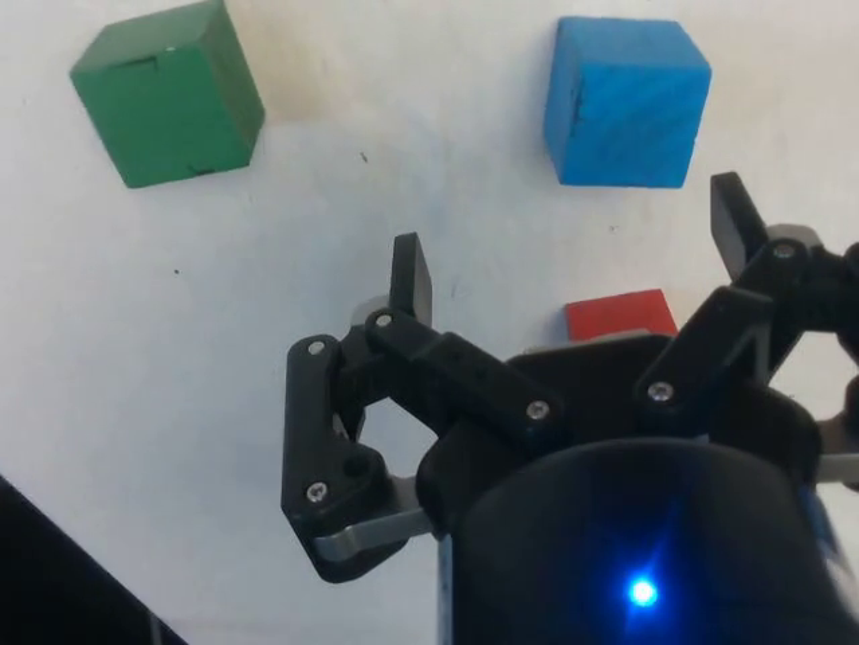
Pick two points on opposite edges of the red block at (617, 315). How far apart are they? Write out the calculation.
True size: about 5.0 cm
Edges: (567, 320), (670, 311)
Size in the image = sqrt((670 - 567)^2 + (320 - 311)^2) = 103 px
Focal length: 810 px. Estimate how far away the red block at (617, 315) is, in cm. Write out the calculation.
Distance = focal length * true size / size in the image = 810 * 5.0 / 103 = 39.3 cm
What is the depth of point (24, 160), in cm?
36.5
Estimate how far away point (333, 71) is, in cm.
34.2
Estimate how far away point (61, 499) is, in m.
0.51
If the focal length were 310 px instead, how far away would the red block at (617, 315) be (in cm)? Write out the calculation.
Distance = focal length * true size / size in the image = 310 * 5.0 / 103 = 15.0 cm
